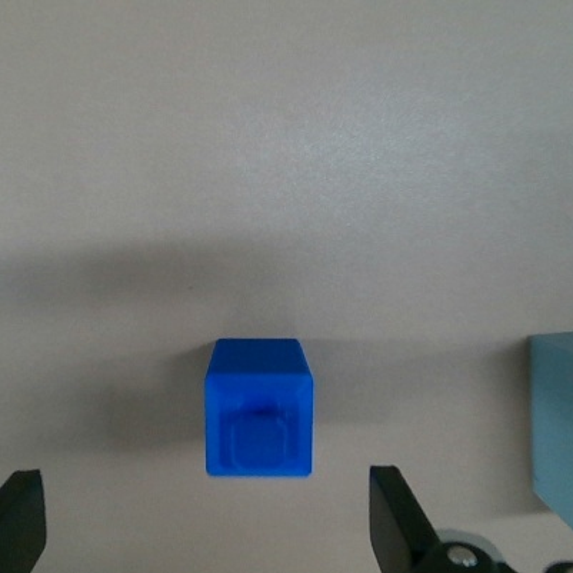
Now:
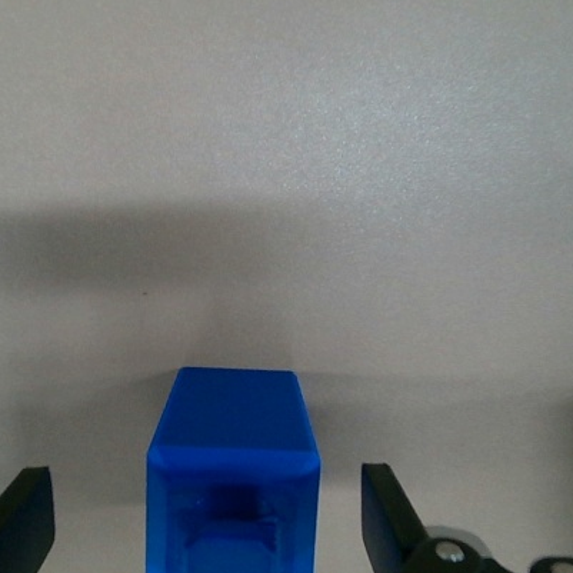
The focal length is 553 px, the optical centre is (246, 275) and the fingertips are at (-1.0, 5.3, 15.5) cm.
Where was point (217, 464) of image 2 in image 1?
[248, 384]
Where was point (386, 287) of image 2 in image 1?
[359, 277]
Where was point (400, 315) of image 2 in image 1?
[370, 295]
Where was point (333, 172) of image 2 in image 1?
[318, 198]
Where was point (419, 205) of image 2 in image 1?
[379, 218]
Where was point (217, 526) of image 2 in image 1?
[250, 415]
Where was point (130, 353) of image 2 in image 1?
[181, 331]
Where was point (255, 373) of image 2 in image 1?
[270, 340]
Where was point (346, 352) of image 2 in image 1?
[333, 323]
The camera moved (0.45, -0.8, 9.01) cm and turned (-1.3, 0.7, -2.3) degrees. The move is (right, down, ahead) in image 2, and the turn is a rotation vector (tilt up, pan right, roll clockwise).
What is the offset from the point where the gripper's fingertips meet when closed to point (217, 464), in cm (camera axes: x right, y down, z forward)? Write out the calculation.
In image 1: (248, 384)
Lens distortion: small
Without the rotation = (248, 384) rotated by (1.3, -0.7, 2.3) degrees = (237, 371)
Shift in y = 371 - 464 = -93 px
Pixels from centre = 371 - 275 = 96 px
Depth = (focal length * move down - pixels from centre * move ahead) / shift = (553 * (-0.8) - 96 * 9.01) / (-93) = (-442.4 - 864.96) / (-93) = -1307.36 / (-93) = 14.1 cm
Right of the camera = (x - centre x) * depth / focal length = (217 - 246) * 14.1 / 553 = -0.7 cm
Down from the camera = (y - centre y) * depth / focal length = (464 - 275) * 14.1 / 553 = 4.8 cm
From the fingertips = (right, down, depth) - fingertips = (-0.7, 4.8, 14.1) - (-1.0, 5.3, 15.5) = (0.3, -0.5, -1.4) cm
If I closed now, would that point be between the fingertips? yes
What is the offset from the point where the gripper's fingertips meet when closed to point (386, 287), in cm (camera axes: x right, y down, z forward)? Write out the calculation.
In image 1: (359, 277)
Lens distortion: small
Without the rotation = (359, 277) rotated by (1.3, -0.7, 2.3) degrees = (352, 269)
Shift in x = 352 - 386 = -34 px
Pixels from centre = 352 - 246 = 106 px
Depth = (focal length * move right - pixels from centre * move ahead) / shift = (553 * 0.45 - 106 * 9.01) / (-34) = (248.85 - 955.06) / (-34) = -706.21 / (-34) = 20.8 cm
Right of the camera = (x - centre x) * depth / focal length = (386 - 246) * 20.8 / 553 = 5.3 cm
Down from the camera = (y - centre y) * depth / focal length = (287 - 275) * 20.8 / 553 = 0.5 cm
From the fingertips = (right, down, depth) - fingertips = (5.3, 0.5, 20.8) - (-1.0, 5.3, 15.5) = (6.3, -4.8, 5.3) cm
If I closed now, would that point be between the fingertips? no
